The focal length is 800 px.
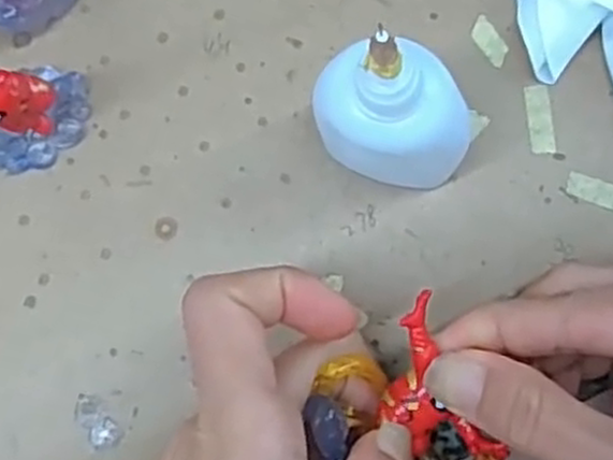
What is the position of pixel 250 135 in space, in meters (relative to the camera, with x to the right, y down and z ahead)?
(-0.017, -0.031, 0.257)

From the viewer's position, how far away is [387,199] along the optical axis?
0.249m

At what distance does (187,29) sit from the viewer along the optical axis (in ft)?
0.868

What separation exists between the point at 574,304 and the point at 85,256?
0.490 ft

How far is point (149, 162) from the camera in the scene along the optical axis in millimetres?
261

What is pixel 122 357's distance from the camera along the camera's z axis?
25.5cm

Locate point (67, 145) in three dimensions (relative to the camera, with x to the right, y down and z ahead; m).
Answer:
(-0.075, -0.028, 0.264)

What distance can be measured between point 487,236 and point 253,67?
0.093 m

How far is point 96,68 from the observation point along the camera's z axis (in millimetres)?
267

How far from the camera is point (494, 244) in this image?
245 millimetres

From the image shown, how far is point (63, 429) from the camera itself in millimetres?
255

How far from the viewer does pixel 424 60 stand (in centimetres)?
19.5

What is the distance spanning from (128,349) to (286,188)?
0.222 ft

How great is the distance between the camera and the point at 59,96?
26.4 centimetres

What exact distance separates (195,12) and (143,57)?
0.074ft

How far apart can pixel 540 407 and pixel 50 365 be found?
0.148 m

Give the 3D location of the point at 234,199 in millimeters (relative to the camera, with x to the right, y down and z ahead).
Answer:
(-22, -10, 256)

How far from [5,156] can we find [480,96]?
0.495 feet
